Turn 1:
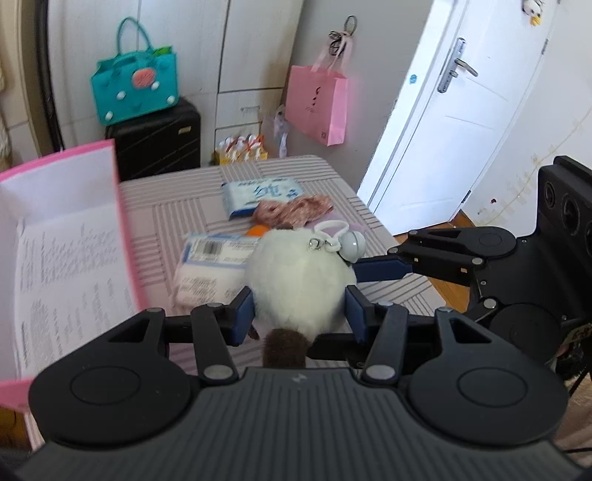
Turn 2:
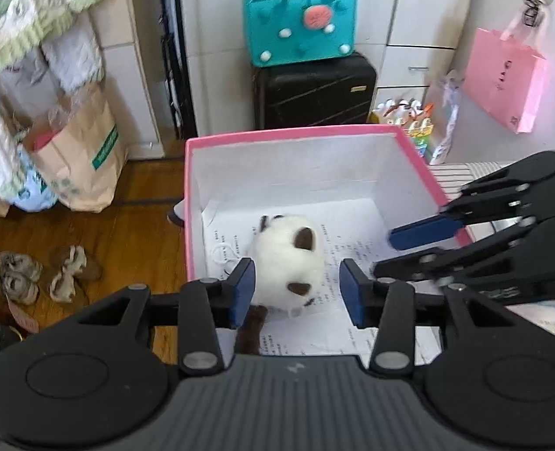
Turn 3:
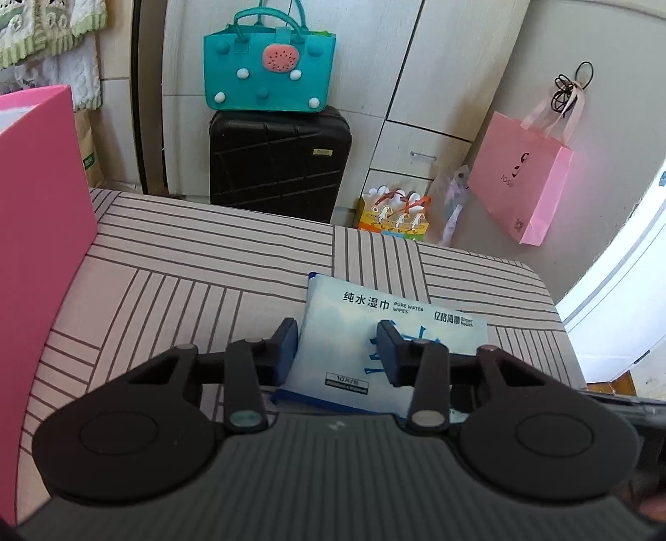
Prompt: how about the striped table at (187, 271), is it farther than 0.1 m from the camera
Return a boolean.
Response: true

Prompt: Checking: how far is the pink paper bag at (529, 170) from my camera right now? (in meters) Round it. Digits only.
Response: 0.62

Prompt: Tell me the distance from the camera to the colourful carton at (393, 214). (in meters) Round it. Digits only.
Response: 1.05

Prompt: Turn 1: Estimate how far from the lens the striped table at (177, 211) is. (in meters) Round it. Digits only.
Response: 0.39

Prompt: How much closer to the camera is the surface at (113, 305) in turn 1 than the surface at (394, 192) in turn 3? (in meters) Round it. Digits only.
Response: 0.85

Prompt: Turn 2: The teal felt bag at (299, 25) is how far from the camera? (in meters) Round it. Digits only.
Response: 0.72

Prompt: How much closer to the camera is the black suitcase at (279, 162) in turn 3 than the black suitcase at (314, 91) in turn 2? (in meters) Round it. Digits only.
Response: 0.11

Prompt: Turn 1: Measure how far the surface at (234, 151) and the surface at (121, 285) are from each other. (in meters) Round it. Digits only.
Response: 1.11

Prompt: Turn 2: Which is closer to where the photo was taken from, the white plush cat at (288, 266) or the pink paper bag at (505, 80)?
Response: white plush cat

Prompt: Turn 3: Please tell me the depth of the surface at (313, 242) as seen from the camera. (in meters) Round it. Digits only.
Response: 0.23

